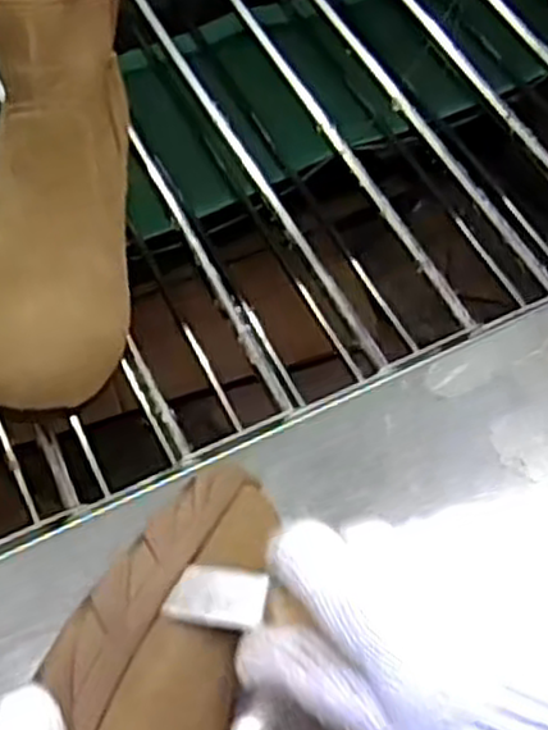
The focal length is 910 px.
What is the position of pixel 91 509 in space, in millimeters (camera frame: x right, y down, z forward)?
(-103, 82, 525)

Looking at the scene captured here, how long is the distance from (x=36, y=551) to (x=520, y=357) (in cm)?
30.3

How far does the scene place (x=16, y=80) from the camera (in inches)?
20.78

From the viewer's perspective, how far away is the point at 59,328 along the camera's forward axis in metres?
0.52

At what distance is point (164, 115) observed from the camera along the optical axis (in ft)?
3.41

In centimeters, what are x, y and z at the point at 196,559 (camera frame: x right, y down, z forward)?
(-3.1, 7.9, 37.5)

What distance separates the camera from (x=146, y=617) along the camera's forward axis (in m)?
0.36

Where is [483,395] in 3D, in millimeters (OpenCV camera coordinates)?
(126, 18, 539)

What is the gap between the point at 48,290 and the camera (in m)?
0.53

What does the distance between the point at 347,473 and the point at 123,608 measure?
18.3 centimetres

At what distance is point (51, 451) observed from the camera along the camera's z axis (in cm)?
55.0

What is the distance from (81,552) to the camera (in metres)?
0.51

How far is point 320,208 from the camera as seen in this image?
1072 millimetres

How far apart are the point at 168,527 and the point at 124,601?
3.4 centimetres

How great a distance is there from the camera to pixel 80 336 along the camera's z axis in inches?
20.60

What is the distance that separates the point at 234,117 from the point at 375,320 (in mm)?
330
